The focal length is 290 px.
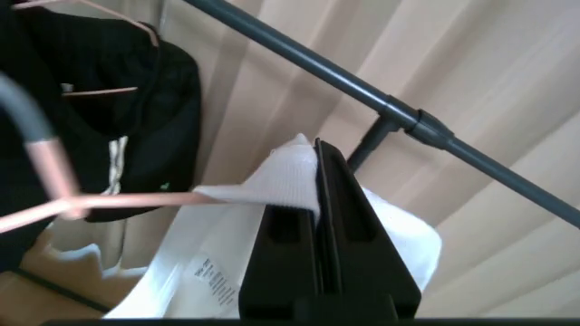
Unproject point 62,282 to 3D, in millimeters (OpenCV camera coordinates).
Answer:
(-836, 439, 1063)

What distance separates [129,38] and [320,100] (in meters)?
0.351

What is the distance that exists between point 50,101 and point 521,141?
744 millimetres

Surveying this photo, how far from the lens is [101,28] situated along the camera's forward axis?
44.1cm

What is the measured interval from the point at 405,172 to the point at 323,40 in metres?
0.335

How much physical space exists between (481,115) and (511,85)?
6.3 centimetres

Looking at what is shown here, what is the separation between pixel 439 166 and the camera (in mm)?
599

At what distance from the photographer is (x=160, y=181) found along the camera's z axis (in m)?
0.696

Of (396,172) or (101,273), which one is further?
(101,273)

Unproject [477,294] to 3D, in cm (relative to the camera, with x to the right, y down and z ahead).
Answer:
(51.9, 35.7, 78.1)

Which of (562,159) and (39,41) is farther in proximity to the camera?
(562,159)

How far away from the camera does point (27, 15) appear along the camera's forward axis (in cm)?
35.9

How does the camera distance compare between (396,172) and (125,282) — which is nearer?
(396,172)

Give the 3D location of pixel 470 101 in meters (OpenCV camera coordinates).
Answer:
(0.318, -0.108, 0.498)

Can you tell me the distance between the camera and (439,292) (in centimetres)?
82.6

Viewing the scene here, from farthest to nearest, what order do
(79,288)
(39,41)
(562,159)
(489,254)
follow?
1. (79,288)
2. (489,254)
3. (562,159)
4. (39,41)

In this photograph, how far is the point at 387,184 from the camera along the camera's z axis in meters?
0.665

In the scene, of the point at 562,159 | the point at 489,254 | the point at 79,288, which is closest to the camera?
the point at 562,159

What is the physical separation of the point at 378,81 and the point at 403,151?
0.174m

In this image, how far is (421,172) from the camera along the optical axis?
62.3 centimetres

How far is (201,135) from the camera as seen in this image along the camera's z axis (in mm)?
689

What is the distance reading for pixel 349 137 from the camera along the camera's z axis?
0.611 metres

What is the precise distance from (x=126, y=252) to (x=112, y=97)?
2.689 feet
